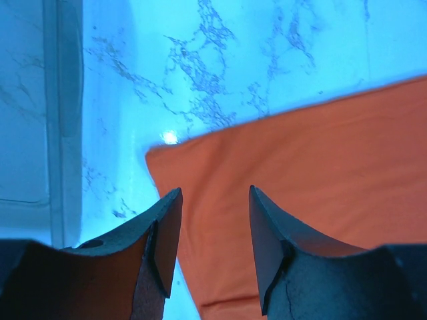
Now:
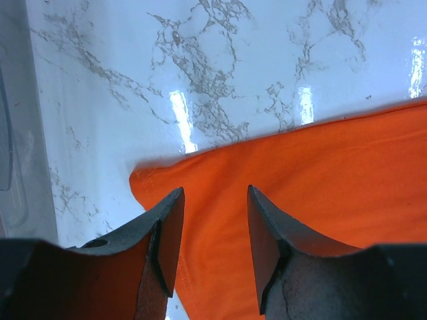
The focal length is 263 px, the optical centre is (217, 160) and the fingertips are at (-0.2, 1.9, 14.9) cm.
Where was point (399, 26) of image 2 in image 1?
[335, 43]
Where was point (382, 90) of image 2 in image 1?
[329, 87]
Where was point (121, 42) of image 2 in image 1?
[144, 55]
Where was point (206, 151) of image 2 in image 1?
[204, 134]
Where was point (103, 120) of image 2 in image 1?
[127, 111]
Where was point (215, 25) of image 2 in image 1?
[211, 43]
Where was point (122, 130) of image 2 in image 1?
[140, 119]
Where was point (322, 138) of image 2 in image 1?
[290, 123]
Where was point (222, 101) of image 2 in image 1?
[216, 96]
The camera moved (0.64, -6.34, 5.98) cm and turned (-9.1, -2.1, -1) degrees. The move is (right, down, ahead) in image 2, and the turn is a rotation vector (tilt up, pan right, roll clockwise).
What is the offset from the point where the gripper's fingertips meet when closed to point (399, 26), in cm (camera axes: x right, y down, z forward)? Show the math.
Same point in image 1: (335, 43)
Lens distortion: small
Corrected for the turn = (335, 43) rotated by (9.1, 2.1, 1) degrees = (361, -12)
Shift in x = 361 - 399 = -38 px
Pixels from centre = 361 - 217 = 144 px
Depth = (focal length · move right - pixels from centre · move ahead) / shift = (263 · 0.64 - 144 · 5.98) / (-38) = (168.32 - 861.12) / (-38) = -692.8 / (-38) = 18.2 cm
Right of the camera ≈ 12.8 cm
Down from the camera ≈ -9.5 cm
From the fingertips = (right, down, depth) - fingertips = (12.8, -9.5, 18.2) - (-0.2, 1.9, 14.9) = (13.0, -11.4, 3.3) cm
Is that point where the fingertips would close? no
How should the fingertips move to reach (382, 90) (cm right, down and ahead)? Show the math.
Same point in image 1: (329, 87)
Lens distortion: small
Corrected for the turn = (329, 87) rotated by (9.1, 2.1, 1) degrees = (349, 40)
Shift in y = 40 - 90 = -50 px
Pixels from centre = 40 - 160 = -120 px
Depth = (focal length · move down - pixels from centre · move ahead) / shift = (263 · (-6.34) - (-120) · 5.98) / (-50) = (-1667.42 - (-717.6)) / (-50) = -949.82 / (-50) = 19.0 cm
Right of the camera ≈ 12.1 cm
Down from the camera ≈ -5.2 cm
From the fingertips = (right, down, depth) - fingertips = (12.1, -5.2, 19.0) - (-0.2, 1.9, 14.9) = (12.3, -7.1, 4.1) cm
Is that point where the fingertips would close? no
